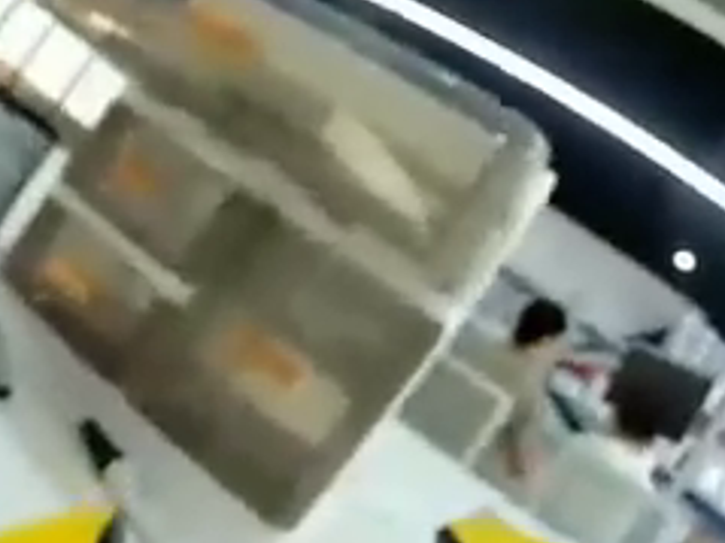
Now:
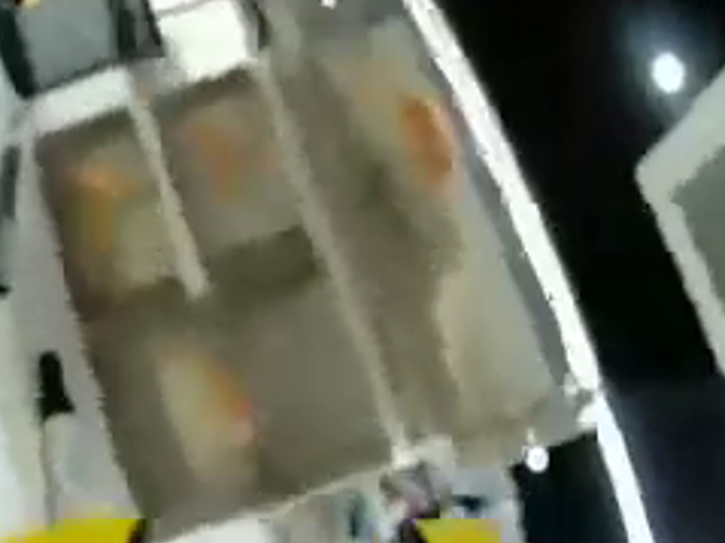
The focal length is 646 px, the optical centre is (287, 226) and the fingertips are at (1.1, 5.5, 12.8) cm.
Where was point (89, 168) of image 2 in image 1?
[53, 262]
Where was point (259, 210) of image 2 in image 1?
[197, 201]
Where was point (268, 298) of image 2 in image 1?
[248, 257]
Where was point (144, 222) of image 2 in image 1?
[115, 273]
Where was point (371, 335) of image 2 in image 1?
[338, 229]
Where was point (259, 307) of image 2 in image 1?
[248, 268]
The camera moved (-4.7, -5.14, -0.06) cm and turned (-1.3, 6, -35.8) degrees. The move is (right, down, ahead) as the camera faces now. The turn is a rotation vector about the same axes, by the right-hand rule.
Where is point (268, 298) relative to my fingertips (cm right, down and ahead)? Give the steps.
Match in image 1: (248, 257)
Lens distortion: small
Corrected for the turn = (248, 257) rotated by (1.3, -6, 35.8) degrees = (177, 194)
Parallax in y = 194 - 298 = -104 px
Pixels from centre = 194 - 226 = -32 px
Depth = (focal length * move down - pixels from centre * move ahead) / parallax = (646 * (-5.14) - (-32) * (-0.06)) / (-104) = (-3320.44 - 1.92) / (-104) = -3322.36 / (-104) = 31.9 cm
Right of the camera = (x - centre x) * depth / focal length = (268 - 287) * 31.9 / 646 = -0.9 cm
Down from the camera = (y - centre y) * depth / focal length = (298 - 226) * 31.9 / 646 = 3.6 cm
Offset = (right, down, depth) - fingertips = (-0.9, 3.6, 31.9) - (1.1, 5.5, 12.8) = (-2.0, -1.9, 19.1) cm
Would closing now pinch that exact spot? no
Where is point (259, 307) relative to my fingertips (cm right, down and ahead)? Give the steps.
Match in image 1: (248, 268)
Lens distortion: small
Corrected for the turn = (248, 268) rotated by (1.3, -6, 35.8) degrees = (171, 203)
Parallax in y = 203 - 307 = -104 px
Pixels from centre = 203 - 226 = -23 px
Depth = (focal length * move down - pixels from centre * move ahead) / parallax = (646 * (-5.14) - (-23) * (-0.06)) / (-104) = (-3320.44 - 1.38) / (-104) = -3321.82 / (-104) = 31.9 cm
Right of the camera = (x - centre x) * depth / focal length = (259 - 287) * 31.9 / 646 = -1.4 cm
Down from the camera = (y - centre y) * depth / focal length = (307 - 226) * 31.9 / 646 = 4.0 cm
Offset = (right, down, depth) - fingertips = (-1.4, 4.0, 31.9) - (1.1, 5.5, 12.8) = (-2.5, -1.5, 19.1) cm
Would closing now pinch that exact spot? no
